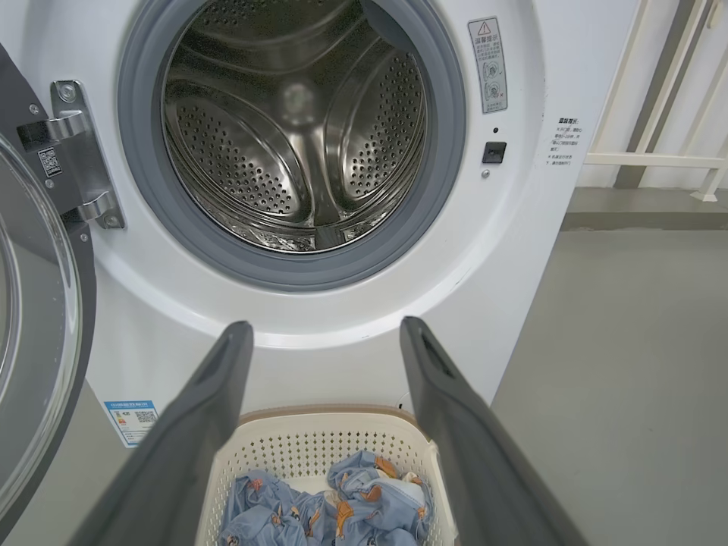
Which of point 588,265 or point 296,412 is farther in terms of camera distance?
point 588,265

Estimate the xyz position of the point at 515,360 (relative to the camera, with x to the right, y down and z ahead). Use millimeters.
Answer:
(300, 175, 767)

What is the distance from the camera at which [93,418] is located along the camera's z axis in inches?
22.75

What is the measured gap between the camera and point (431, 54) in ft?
1.05

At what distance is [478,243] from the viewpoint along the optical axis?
16.99 inches

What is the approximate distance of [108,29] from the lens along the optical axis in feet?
0.87

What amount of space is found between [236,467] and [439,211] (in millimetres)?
402

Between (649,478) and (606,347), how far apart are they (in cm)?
29.5

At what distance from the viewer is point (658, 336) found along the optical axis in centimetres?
85.4

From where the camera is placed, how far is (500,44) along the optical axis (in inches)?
12.76

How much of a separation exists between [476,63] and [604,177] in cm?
144.4

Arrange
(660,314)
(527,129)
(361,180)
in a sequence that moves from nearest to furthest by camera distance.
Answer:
(527,129), (361,180), (660,314)

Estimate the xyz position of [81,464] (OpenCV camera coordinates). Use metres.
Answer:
(-0.414, 0.283, 0.514)

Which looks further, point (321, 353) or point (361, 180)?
point (361, 180)

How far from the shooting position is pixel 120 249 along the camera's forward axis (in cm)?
36.7

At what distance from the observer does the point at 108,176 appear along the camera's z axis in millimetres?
323

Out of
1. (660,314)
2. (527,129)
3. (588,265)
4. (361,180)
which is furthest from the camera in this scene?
(588,265)

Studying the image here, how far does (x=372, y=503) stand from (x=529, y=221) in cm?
37.5

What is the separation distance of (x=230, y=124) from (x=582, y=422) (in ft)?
2.58

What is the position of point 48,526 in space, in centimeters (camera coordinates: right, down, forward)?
(-40.7, 33.1, 44.2)

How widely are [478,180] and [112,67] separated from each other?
351 mm

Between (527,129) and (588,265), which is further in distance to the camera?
(588,265)

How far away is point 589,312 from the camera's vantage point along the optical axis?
0.92 meters
